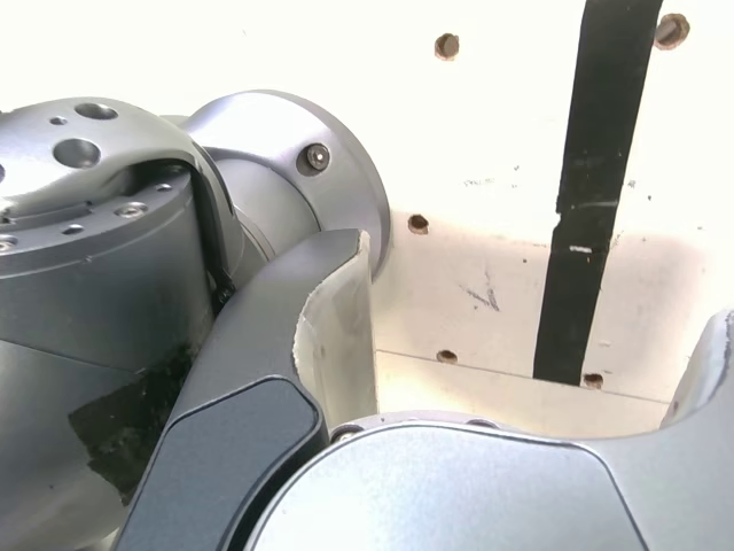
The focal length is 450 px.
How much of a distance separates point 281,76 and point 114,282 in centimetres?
11.8

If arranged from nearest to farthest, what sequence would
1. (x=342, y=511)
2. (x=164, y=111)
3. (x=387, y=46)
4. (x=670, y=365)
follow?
(x=342, y=511)
(x=387, y=46)
(x=670, y=365)
(x=164, y=111)

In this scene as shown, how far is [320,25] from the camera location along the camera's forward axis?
160 millimetres

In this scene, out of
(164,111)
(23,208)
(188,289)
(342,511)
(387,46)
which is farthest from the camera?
(164,111)

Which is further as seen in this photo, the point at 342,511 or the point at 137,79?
the point at 137,79

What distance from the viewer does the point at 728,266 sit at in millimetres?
154

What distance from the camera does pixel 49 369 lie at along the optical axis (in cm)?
8.7

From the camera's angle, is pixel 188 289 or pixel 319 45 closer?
pixel 188 289

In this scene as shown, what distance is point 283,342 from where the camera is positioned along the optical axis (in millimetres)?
82

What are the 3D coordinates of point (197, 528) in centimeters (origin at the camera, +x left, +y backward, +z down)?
(2.1, -5.6, 3.2)

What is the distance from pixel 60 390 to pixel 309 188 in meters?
0.11

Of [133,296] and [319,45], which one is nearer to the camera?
[133,296]

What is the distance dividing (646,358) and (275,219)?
0.16 meters

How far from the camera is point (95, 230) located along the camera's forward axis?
0.272 feet

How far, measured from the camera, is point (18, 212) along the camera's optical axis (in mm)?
80

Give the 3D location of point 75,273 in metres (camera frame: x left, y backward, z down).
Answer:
(0.053, -0.082, 0.000)

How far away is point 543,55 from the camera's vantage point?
0.14 meters

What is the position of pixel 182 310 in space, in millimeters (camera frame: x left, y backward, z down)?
(42, -105, 8)

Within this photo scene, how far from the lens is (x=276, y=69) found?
173mm

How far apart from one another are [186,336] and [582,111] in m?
0.14

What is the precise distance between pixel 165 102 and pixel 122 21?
0.03 meters

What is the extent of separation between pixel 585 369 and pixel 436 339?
66 millimetres

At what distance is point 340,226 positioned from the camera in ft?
0.59
